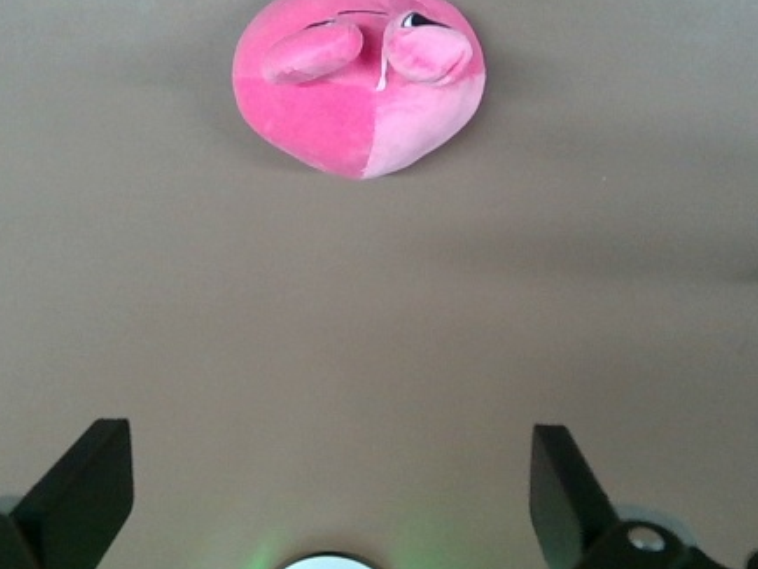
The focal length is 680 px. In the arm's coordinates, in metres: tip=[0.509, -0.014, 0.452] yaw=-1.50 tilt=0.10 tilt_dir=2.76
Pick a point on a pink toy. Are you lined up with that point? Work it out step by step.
Pink toy: at (359, 76)
Going straight down, the gripper lands at: (384, 191)
Error right in the picture ≈ -0.009 m
Error up in the picture ≈ 0.098 m
Picture right, in the arm's axes = (cos(yaw), sin(yaw)) = (cos(-1.50), sin(-1.50)) = (0.071, -0.997)
Picture up, in the arm's axes = (-sin(yaw), cos(yaw)) = (0.997, 0.071)
Move = error right * picture right + error up * picture up = -0.009 * (0.071, -0.997) + 0.098 * (0.997, 0.071) = (0.097, 0.016) m
Goal = tip + move = (0.509, -0.014) + (0.097, 0.016) = (0.606, 0.002) m
Distance to move = sqrt(0.097^2 + 0.016^2) = 0.098 m
Lined up (within 0.02 m)? 0.098 >= 0.02, so no
